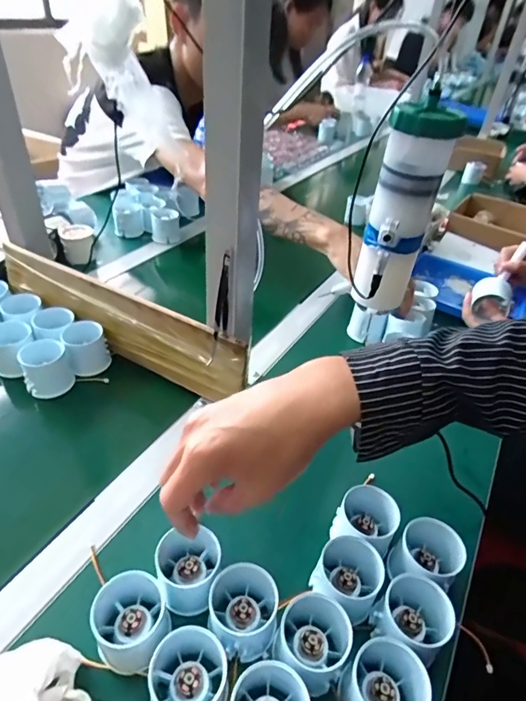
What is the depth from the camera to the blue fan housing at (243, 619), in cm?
34.5
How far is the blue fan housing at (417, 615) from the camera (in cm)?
34.3
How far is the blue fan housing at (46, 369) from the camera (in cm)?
54.7
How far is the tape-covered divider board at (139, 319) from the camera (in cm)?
56.0
